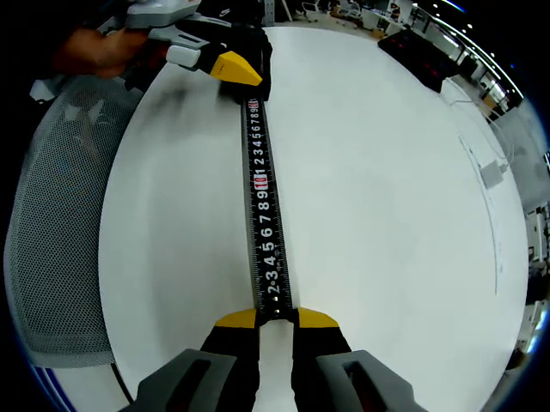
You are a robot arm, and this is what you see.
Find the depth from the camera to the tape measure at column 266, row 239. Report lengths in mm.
119 mm
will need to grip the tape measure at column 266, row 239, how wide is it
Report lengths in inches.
0.9 in
